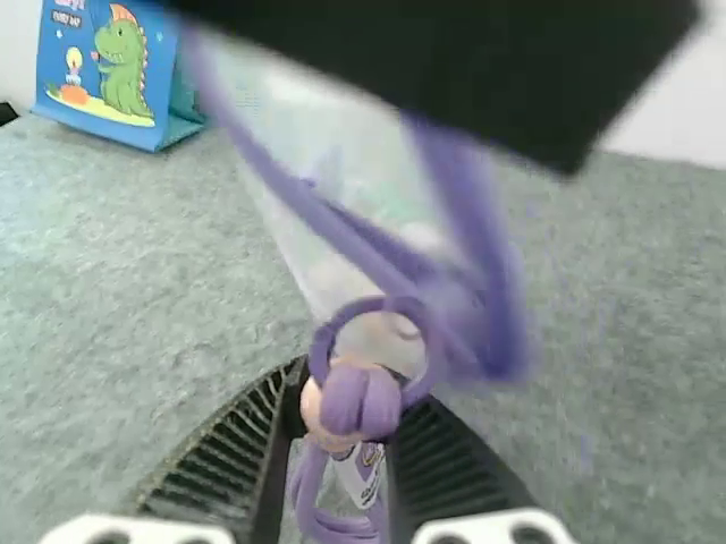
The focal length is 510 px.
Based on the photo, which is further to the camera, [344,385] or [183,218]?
[183,218]

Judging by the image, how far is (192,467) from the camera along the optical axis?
0.281 ft

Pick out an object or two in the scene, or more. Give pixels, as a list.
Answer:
- pouch (343, 201)

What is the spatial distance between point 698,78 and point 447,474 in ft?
1.38

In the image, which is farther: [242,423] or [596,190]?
[596,190]

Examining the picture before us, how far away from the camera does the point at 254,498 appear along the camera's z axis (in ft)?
0.27

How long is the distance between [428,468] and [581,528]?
0.596 feet

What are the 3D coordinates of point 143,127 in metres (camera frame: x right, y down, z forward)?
(-0.230, -0.145, 0.512)

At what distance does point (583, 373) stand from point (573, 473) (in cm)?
6.1

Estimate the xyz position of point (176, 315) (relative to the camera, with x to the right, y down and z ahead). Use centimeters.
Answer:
(-13.4, 2.9, 34.7)

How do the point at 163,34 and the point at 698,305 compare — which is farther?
the point at 163,34

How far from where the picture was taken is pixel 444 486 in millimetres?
84

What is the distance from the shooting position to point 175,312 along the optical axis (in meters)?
0.35

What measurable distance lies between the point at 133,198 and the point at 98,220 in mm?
36

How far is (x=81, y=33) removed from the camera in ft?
1.73

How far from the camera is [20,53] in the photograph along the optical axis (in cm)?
76.5

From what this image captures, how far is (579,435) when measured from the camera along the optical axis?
261 mm

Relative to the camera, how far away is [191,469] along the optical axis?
85 millimetres
